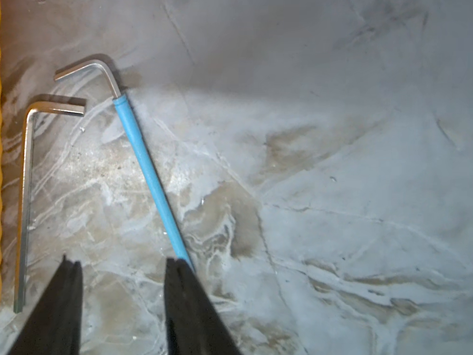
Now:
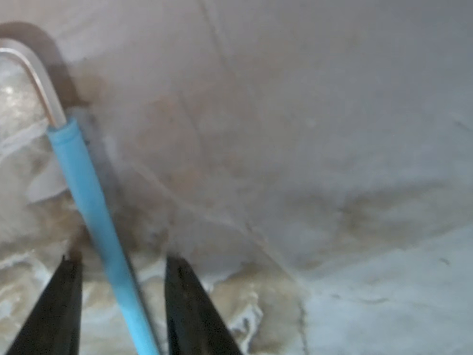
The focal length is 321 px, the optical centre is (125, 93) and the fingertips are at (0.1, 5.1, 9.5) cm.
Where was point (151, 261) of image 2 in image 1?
[167, 181]
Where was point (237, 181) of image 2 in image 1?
[208, 127]
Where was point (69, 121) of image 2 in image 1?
[123, 95]
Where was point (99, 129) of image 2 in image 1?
[138, 100]
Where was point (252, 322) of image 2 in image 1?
[230, 228]
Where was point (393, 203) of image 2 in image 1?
[292, 138]
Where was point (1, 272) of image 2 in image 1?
[84, 191]
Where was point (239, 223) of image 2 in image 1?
[212, 154]
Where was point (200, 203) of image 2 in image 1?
[190, 142]
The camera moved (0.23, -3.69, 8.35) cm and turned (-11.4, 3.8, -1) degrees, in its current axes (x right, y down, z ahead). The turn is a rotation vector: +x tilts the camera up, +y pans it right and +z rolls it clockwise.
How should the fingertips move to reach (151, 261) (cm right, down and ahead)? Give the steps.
Same point in image 1: (167, 181)
Lens distortion: small
Without the rotation = (167, 181) rotated by (11.4, -3.8, 1) degrees = (143, 115)
Parallax in y = 115 - 261 = -146 px
Pixels from centre = 115 - 93 = 22 px
Depth = (focal length * move down - pixels from centre * move ahead) / parallax = (321 * (-3.69) - 22 * 8.35) / (-146) = (-1184.49 - 183.7) / (-146) = -1368.19 / (-146) = 9.4 cm
Right of the camera ≈ 0.7 cm
Down from the camera ≈ 4.5 cm
Offset = (right, down, depth) - fingertips = (0.7, 4.5, 9.4) - (0.1, 5.1, 9.5) = (0.6, -0.6, -0.1) cm
Between the fingers? yes
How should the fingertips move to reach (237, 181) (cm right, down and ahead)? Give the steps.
Same point in image 1: (208, 127)
Lens distortion: small
Without the rotation = (208, 127) rotated by (11.4, -3.8, 1) degrees = (185, 64)
Parallax in y = 64 - 181 = -117 px
Pixels from centre = 64 - 93 = -29 px
Depth = (focal length * move down - pixels from centre * move ahead) / parallax = (321 * (-3.69) - (-29) * 8.35) / (-117) = (-1184.49 - (-242.15)) / (-117) = -942.34 / (-117) = 8.1 cm
Right of the camera ≈ 2.8 cm
Down from the camera ≈ 2.0 cm
Offset = (right, down, depth) - fingertips = (2.8, 2.0, 8.1) - (0.1, 5.1, 9.5) = (2.7, -3.1, -1.4) cm
Between the fingers? no
